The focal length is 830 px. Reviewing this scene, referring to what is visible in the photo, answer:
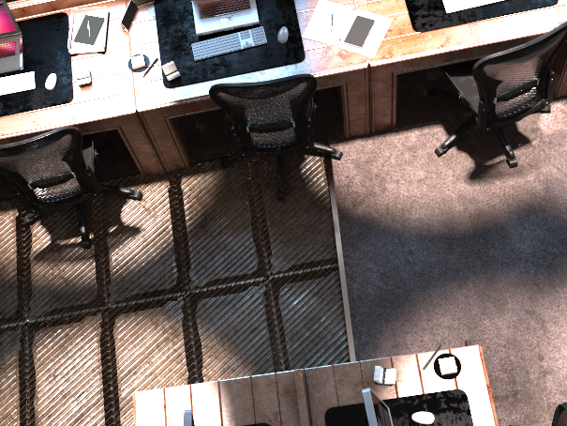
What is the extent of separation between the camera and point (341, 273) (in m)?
5.05

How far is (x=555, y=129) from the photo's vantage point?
5.34 m

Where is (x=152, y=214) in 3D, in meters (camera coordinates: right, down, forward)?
(-0.85, 0.01, 5.40)

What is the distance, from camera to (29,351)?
507cm

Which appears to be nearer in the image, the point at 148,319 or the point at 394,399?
the point at 394,399

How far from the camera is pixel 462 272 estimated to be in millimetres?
4982

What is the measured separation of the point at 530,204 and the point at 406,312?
104 centimetres

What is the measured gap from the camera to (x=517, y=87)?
475cm

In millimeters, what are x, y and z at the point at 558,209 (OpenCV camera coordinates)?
(1671, -18, 5088)

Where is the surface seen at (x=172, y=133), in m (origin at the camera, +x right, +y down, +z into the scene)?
(-0.68, -0.48, 5.12)

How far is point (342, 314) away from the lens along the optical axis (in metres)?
4.95

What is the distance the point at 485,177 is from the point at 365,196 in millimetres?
761

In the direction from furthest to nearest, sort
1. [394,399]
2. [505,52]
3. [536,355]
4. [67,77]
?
[67,77] → [536,355] → [505,52] → [394,399]

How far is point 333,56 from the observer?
487 centimetres

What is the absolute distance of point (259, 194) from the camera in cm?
538

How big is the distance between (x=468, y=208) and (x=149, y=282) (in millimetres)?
2034

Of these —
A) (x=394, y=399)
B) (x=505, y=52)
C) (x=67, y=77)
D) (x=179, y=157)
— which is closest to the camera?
(x=394, y=399)

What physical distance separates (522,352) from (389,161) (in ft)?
4.79

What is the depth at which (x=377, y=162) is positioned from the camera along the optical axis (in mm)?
5367

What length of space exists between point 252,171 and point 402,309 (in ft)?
4.44

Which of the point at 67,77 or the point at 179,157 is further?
the point at 179,157

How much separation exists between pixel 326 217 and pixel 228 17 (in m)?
1.35
